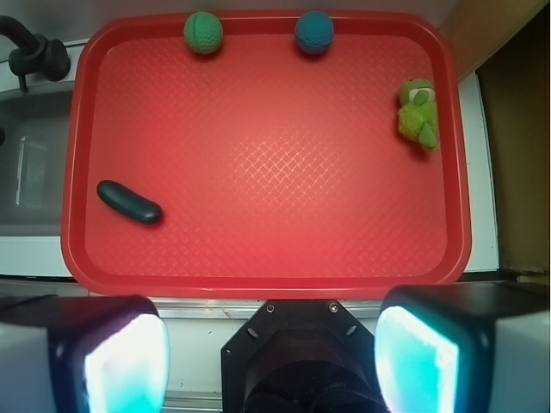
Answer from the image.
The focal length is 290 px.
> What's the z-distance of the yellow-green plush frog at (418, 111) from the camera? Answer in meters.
0.275 meters
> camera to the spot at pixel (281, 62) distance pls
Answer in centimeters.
31.9 centimeters
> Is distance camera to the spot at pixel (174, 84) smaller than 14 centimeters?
no
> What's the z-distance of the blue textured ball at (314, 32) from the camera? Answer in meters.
0.291 meters
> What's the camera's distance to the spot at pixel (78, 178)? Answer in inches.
12.0 inches
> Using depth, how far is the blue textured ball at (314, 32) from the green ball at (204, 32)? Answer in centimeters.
11.8 centimeters
